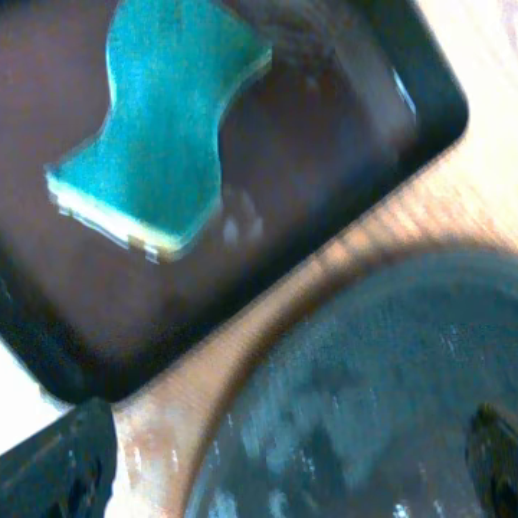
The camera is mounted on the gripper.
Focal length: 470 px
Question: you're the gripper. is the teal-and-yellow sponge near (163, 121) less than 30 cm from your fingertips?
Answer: Yes

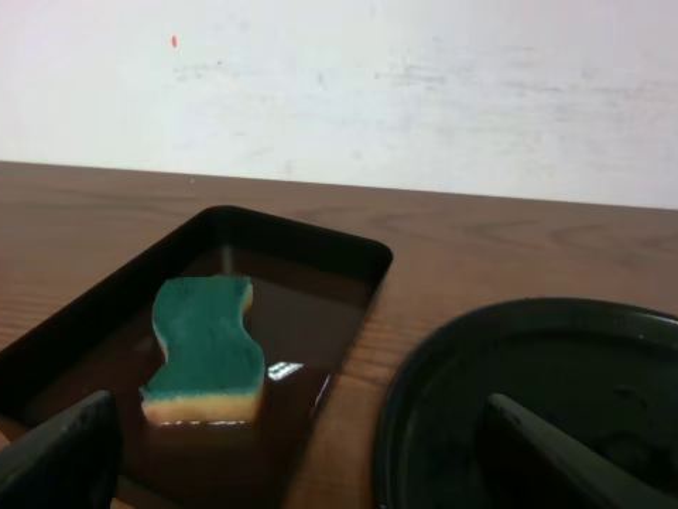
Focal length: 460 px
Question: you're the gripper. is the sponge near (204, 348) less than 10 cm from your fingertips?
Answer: No

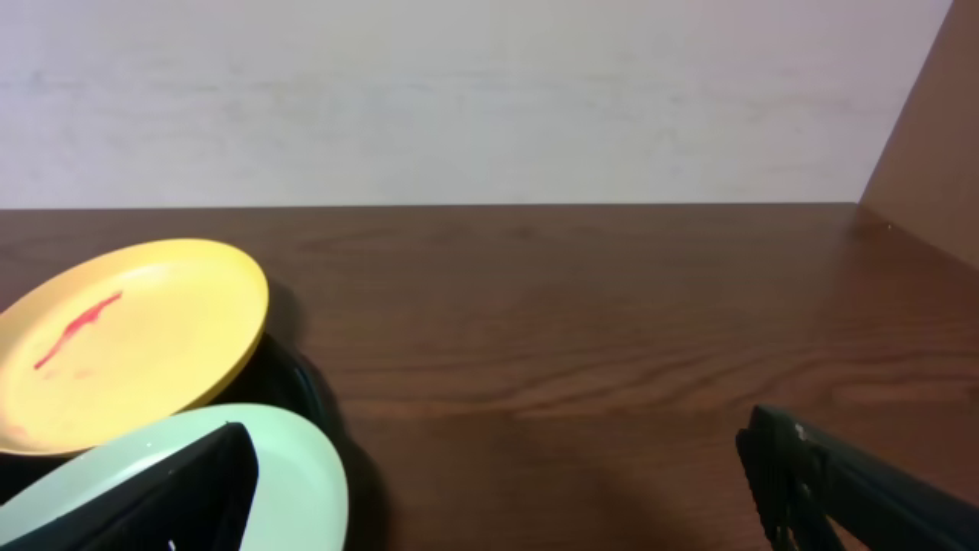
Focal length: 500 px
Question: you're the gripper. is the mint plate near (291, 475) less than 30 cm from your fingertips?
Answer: Yes

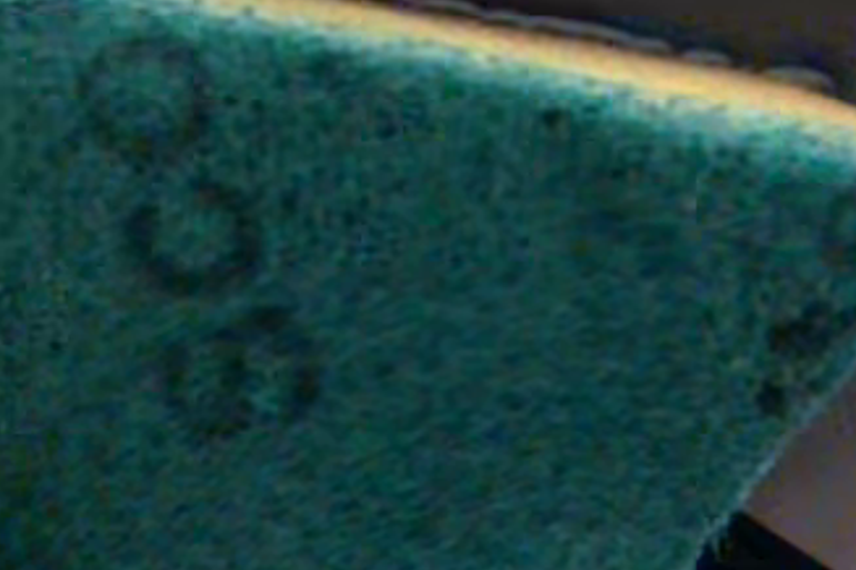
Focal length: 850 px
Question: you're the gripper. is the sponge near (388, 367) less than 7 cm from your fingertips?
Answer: Yes

